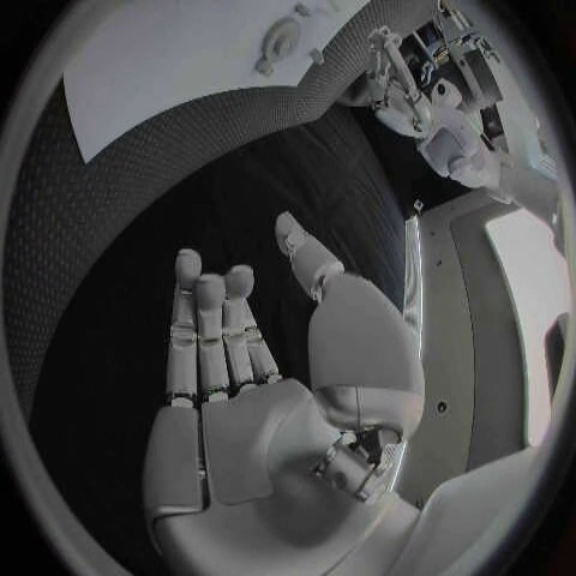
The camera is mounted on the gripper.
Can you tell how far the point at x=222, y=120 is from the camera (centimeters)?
~20.9 centimeters.

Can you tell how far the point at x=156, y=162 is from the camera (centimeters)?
~15.0 centimeters.

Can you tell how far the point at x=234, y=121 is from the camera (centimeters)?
~23.8 centimeters.

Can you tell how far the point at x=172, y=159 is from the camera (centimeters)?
~17.3 centimeters.

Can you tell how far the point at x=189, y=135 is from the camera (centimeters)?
~16.4 centimeters.

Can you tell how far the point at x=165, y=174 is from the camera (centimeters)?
~18.6 centimeters.

